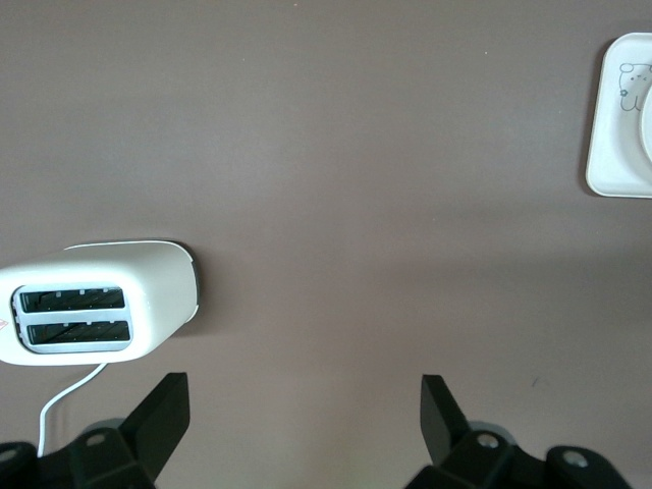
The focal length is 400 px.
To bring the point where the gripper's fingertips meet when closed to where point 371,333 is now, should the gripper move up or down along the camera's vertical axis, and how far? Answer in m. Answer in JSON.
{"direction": "down", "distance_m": 0.072}

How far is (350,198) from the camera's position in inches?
23.23

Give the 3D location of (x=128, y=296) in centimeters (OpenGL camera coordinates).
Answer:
(-23.5, -5.6, -46.1)

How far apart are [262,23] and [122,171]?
0.299 metres

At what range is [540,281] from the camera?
1.978 ft

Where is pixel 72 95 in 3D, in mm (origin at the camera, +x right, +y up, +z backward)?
(-377, 226, -576)

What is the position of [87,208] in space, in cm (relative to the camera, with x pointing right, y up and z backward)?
(-37.3, 6.3, -60.4)

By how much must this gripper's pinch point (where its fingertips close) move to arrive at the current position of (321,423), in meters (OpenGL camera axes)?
(-0.003, -0.228, -0.490)

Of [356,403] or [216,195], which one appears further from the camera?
[356,403]

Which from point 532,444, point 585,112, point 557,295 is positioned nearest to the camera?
point 585,112

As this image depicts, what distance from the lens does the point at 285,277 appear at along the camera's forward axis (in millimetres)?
614

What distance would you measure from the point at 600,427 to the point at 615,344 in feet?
0.471

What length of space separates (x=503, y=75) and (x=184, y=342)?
62.9 cm

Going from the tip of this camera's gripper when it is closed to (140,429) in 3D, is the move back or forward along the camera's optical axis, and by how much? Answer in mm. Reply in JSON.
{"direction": "back", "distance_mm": 50}

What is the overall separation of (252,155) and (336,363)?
350mm

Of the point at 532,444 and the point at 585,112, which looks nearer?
the point at 585,112

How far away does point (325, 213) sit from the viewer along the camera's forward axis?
59.5 cm

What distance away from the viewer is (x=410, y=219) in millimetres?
593

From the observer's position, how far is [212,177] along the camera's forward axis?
1.938 feet

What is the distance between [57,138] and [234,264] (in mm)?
324

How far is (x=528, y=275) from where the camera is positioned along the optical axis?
1.975 feet

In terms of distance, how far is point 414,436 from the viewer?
25.74 inches

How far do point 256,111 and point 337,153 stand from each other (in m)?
0.133

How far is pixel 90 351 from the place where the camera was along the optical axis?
48.6cm

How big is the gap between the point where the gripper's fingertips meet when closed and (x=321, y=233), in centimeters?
44.5

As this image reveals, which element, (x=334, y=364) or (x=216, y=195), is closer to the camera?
(x=216, y=195)

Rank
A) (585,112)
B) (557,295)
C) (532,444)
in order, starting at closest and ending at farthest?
(585,112) < (557,295) < (532,444)
